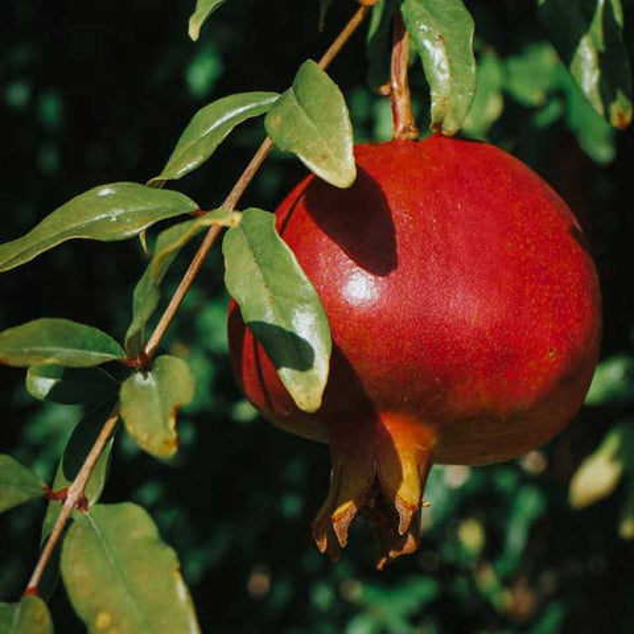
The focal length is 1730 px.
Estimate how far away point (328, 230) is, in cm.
40.9
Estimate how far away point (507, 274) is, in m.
0.401
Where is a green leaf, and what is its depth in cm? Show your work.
Location: (278, 307)
Endpoints: (243, 214), (320, 404)
Size in the image = √((320 − 243)² + (404 − 214)²) = 205 px
Real size ≈ 4.6 cm
Distance from the camera = focal length × real size / size in the image = 1730 × 4.6 / 205 = 38.8 cm
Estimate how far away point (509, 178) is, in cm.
42.1
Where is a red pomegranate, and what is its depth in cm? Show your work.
Location: (431, 325)
Endpoints: (336, 555), (494, 147)
Size in the image = √((494 − 336)² + (555 − 147)²) = 438 px
Real size ≈ 10.4 cm
Distance from the camera = focal length × real size / size in the image = 1730 × 10.4 / 438 = 41.1 cm
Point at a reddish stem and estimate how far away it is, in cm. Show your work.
Location: (402, 85)
Endpoints: (398, 12), (404, 140)
Size in the image = √((404 − 398)² + (140 − 12)²) = 128 px
Real size ≈ 3.4 cm
Distance from the camera = focal length × real size / size in the image = 1730 × 3.4 / 128 = 46.0 cm
